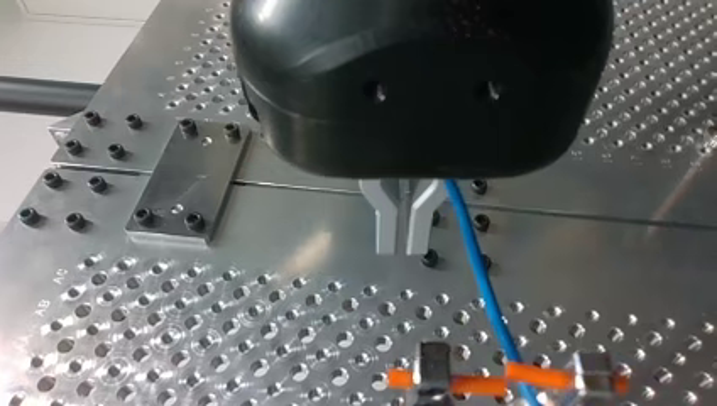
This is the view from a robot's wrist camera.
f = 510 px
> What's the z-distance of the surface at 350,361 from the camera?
~26.0 cm
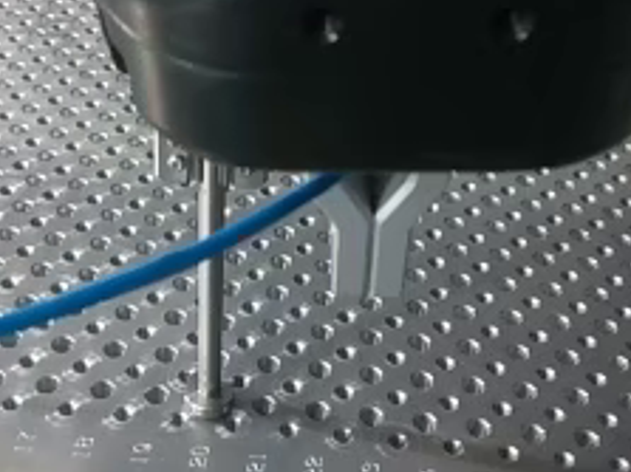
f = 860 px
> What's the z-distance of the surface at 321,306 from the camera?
~35.9 cm
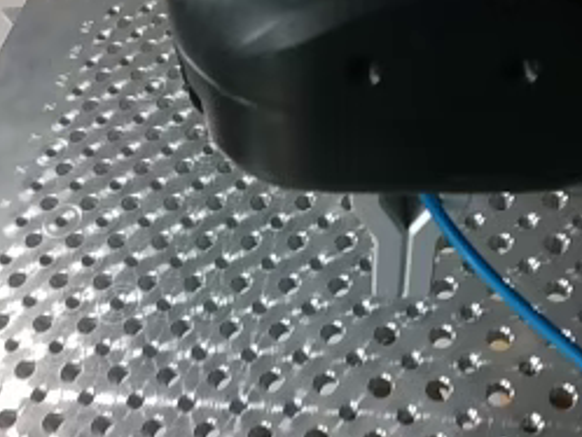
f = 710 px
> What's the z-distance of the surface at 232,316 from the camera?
~27.6 cm
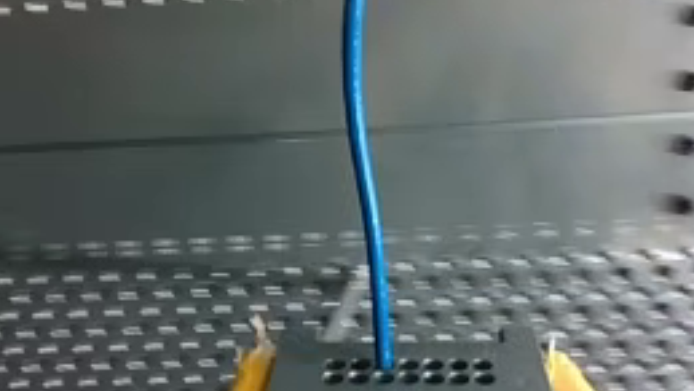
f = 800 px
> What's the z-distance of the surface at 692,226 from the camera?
~39.6 cm
